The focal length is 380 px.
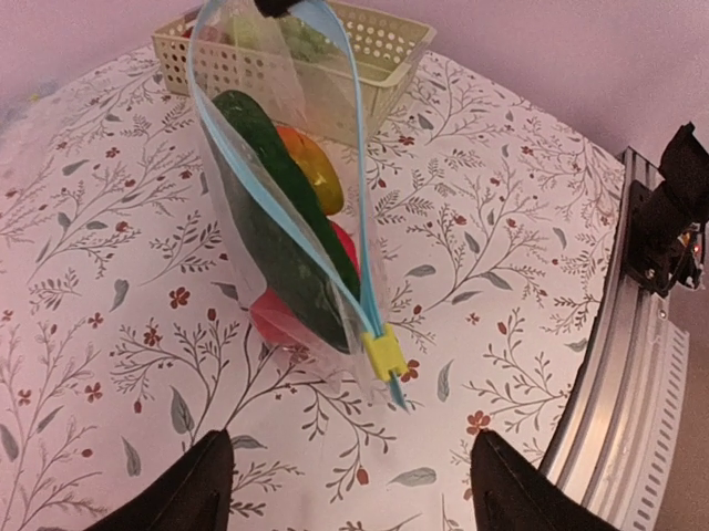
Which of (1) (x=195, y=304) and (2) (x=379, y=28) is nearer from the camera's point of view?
(1) (x=195, y=304)

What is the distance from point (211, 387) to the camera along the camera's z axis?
0.727 ft

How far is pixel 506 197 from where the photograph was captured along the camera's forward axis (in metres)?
0.363

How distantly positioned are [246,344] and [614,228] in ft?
1.347

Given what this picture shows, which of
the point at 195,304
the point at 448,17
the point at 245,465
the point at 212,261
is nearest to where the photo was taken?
the point at 245,465

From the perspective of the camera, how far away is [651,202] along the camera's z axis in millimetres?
345

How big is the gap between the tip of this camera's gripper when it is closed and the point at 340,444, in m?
0.134

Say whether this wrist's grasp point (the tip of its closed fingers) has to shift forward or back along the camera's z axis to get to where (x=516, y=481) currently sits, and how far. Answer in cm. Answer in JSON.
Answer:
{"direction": "back", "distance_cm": 2.8}

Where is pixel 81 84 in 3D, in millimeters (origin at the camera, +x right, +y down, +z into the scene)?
(-381, -249, 401)

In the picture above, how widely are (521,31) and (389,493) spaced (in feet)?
2.103

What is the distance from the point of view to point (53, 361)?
20.7cm

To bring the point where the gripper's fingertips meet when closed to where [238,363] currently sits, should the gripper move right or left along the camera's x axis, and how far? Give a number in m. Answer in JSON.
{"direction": "left", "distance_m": 0.074}

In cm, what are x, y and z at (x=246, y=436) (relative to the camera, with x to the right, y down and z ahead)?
(-6.4, 10.7, 20.8)

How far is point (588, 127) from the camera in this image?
528mm

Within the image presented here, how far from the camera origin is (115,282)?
0.251 metres

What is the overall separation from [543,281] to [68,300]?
397mm

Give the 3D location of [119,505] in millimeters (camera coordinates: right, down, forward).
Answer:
(-141, 149, 167)

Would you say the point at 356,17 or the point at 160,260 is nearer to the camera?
the point at 160,260

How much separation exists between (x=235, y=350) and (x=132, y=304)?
8.7 cm

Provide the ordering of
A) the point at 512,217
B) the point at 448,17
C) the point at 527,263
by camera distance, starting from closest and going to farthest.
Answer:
the point at 527,263 → the point at 512,217 → the point at 448,17

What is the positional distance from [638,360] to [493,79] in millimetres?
506

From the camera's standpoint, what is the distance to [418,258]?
303mm

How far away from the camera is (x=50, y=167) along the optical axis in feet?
1.011

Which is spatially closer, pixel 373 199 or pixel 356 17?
pixel 373 199

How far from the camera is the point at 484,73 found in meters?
0.576

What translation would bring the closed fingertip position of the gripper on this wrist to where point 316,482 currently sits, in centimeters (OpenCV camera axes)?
(-2.1, 8.0, 10.4)

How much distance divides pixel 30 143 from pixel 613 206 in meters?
0.722
